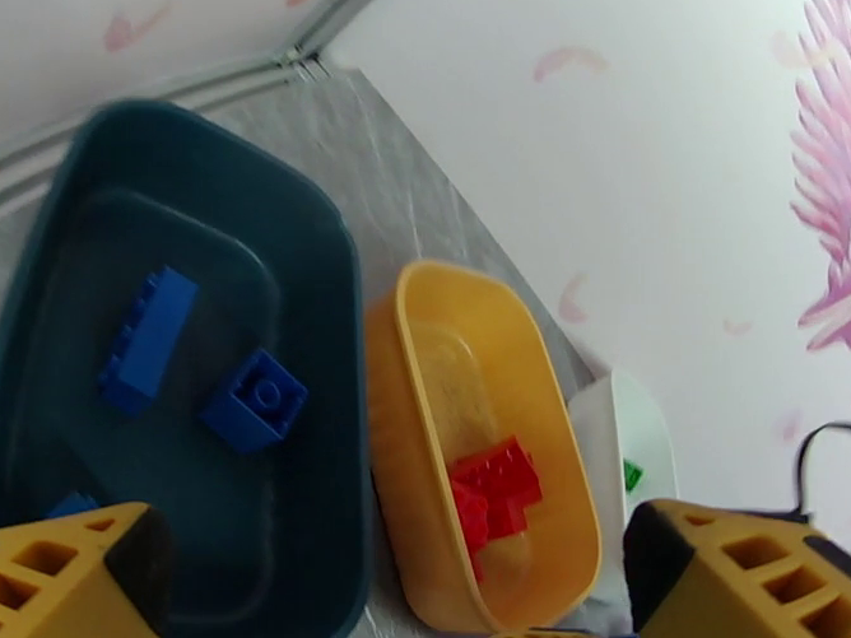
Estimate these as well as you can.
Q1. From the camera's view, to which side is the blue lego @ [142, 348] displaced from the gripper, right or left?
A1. left

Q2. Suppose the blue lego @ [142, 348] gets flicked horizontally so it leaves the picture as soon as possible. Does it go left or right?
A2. left

